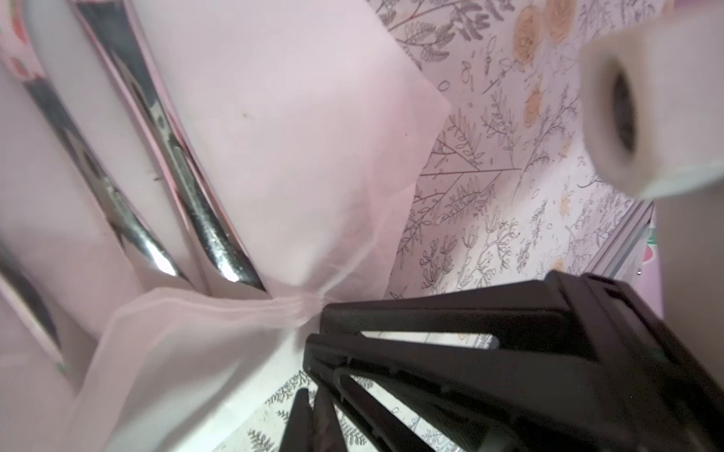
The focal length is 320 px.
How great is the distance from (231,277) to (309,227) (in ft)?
0.102

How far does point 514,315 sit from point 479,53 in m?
0.114

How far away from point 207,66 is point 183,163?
0.080ft

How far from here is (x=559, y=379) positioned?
0.272 feet

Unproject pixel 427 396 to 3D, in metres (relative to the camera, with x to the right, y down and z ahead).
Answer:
(0.017, 0.044, 0.093)

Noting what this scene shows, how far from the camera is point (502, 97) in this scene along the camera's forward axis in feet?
0.603

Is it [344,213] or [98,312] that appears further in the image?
[344,213]

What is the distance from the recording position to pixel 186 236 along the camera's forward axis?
0.272 feet

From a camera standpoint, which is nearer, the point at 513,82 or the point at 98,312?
the point at 98,312

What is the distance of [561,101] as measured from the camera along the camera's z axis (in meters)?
0.234

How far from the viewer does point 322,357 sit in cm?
10.8

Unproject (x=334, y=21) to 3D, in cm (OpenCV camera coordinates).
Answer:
(-0.9, -6.1, 10.2)

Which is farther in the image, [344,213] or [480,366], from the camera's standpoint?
[344,213]

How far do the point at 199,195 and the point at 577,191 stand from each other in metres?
0.308

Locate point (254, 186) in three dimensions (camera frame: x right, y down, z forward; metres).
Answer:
(-0.033, -0.011, 0.095)

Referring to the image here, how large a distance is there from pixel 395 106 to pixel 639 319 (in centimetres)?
10.1

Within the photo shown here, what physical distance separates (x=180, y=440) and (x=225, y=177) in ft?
0.240

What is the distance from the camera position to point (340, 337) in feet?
0.348

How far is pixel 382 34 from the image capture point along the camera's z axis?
0.117 meters

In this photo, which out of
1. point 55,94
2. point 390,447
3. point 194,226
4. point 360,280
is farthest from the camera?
point 360,280

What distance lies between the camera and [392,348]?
98mm

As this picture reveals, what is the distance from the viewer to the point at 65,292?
67mm

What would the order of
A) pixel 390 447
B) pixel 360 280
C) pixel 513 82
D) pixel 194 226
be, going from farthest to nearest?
1. pixel 513 82
2. pixel 360 280
3. pixel 390 447
4. pixel 194 226
